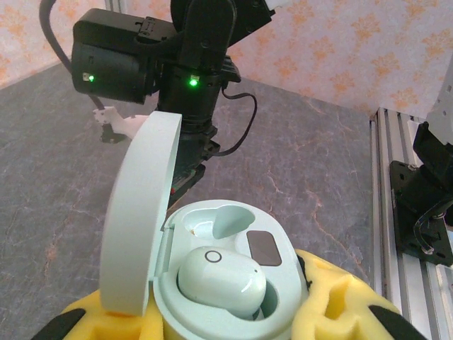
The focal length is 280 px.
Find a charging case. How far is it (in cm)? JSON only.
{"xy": [145, 248], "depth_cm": 5.4}
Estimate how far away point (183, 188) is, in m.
0.298
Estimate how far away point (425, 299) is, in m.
0.331
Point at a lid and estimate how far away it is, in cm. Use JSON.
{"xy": [140, 193], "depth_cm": 5.7}
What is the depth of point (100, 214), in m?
0.361
